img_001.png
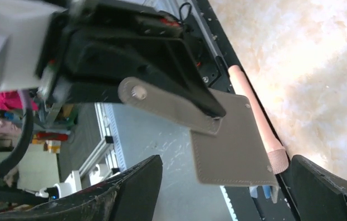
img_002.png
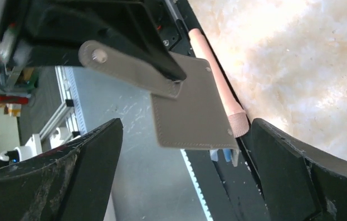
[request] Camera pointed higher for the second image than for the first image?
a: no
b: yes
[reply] a
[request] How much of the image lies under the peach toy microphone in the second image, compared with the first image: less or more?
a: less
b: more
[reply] b
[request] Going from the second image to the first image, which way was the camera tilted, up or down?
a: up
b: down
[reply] a
